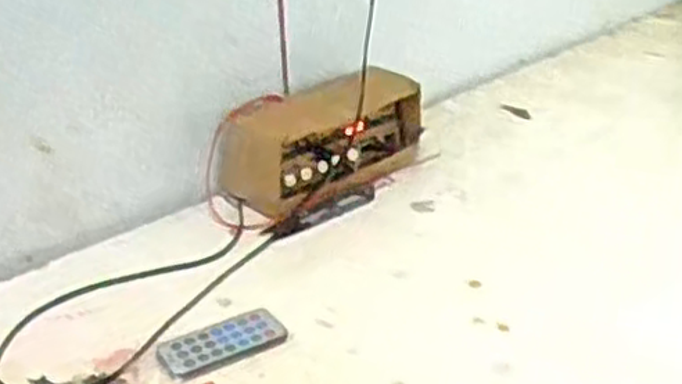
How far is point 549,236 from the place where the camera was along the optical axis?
2.485 feet

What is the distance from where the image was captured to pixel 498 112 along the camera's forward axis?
94.9 cm

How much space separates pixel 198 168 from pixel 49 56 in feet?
0.53

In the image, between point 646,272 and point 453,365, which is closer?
point 453,365

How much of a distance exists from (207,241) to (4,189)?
15.7 centimetres

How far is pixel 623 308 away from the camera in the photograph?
0.68 m

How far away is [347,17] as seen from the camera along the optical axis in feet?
2.85

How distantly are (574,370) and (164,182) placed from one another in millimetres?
368

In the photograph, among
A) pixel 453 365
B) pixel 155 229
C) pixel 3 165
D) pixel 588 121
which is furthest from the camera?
pixel 588 121

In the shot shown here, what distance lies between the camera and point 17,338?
64.7 centimetres

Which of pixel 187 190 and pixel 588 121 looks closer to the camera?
pixel 187 190

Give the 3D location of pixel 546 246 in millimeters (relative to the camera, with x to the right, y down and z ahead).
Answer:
(166, 43, 745)

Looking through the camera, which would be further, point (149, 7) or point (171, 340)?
point (149, 7)

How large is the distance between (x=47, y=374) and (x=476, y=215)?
361mm

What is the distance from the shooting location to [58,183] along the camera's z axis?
2.378 ft

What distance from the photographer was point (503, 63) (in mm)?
1095

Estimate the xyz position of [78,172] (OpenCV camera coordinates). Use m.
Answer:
(-0.204, -0.015, 0.732)

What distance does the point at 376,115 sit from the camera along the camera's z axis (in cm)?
84.9

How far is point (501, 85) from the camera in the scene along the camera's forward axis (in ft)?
3.33

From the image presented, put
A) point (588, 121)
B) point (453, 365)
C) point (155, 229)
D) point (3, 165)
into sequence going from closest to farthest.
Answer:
point (453, 365) < point (3, 165) < point (155, 229) < point (588, 121)

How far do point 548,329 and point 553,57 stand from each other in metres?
0.52

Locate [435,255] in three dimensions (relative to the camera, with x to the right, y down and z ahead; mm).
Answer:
(74, 50, 726)

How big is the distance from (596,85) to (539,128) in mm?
146
